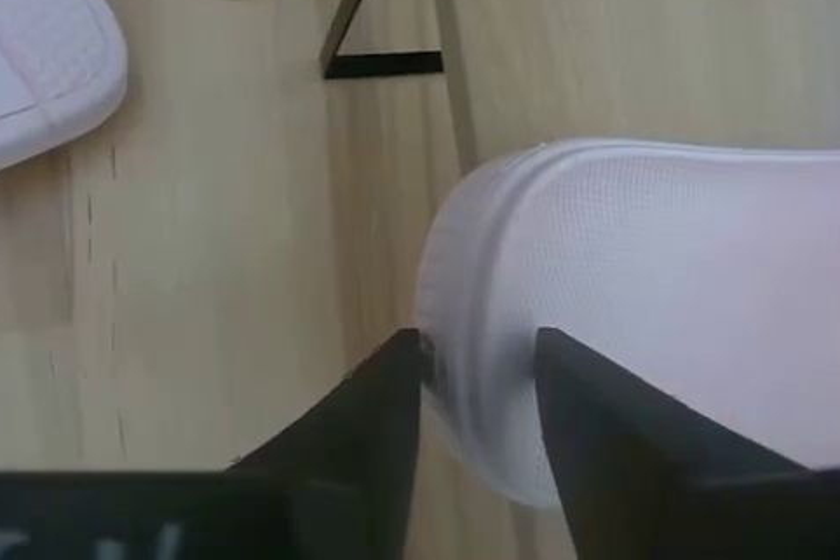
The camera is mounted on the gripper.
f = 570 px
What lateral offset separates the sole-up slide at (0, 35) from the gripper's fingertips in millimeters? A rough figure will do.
Just about 162 mm to the left.
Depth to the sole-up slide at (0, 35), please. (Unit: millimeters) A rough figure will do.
196 mm, roughly.
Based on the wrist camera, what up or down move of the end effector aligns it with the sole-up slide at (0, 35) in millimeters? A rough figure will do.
56 mm up in the tool frame.
